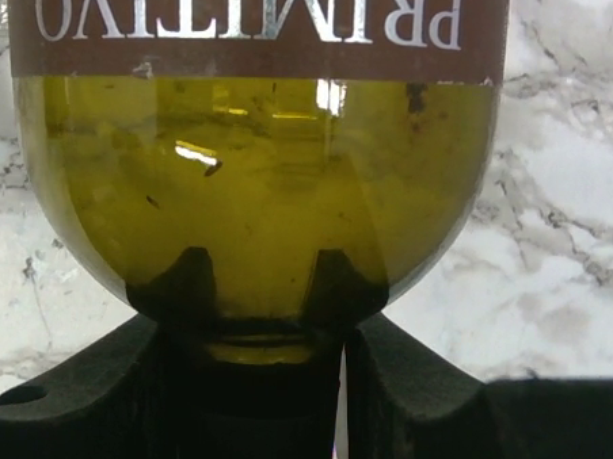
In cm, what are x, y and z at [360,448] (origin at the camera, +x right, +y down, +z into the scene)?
(0.8, 3.2, 8.8)

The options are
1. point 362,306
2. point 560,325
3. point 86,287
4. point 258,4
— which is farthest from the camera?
point 560,325

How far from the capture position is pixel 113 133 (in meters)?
0.068

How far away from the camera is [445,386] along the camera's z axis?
7.7 centimetres

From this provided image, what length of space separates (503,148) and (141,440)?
0.772 feet

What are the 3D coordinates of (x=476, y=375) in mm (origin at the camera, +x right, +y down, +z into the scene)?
(86, 74, 305)

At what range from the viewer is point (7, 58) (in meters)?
0.230

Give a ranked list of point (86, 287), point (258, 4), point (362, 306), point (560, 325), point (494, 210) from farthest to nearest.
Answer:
point (560, 325), point (494, 210), point (86, 287), point (362, 306), point (258, 4)

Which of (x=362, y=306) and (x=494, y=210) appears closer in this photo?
(x=362, y=306)

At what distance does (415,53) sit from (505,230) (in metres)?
0.238

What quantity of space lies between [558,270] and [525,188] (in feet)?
0.155

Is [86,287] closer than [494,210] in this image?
Yes

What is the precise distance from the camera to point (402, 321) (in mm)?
290

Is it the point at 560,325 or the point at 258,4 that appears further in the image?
the point at 560,325

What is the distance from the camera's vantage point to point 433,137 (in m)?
0.072

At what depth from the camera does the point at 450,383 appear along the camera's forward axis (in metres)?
0.078

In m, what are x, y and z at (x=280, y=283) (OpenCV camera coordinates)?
(-0.004, 0.007, 0.078)

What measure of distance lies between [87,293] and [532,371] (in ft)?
0.736

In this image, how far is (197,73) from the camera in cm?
6.2

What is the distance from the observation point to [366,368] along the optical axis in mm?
86

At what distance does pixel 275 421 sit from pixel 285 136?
5.0 cm

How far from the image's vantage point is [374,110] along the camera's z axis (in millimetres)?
66
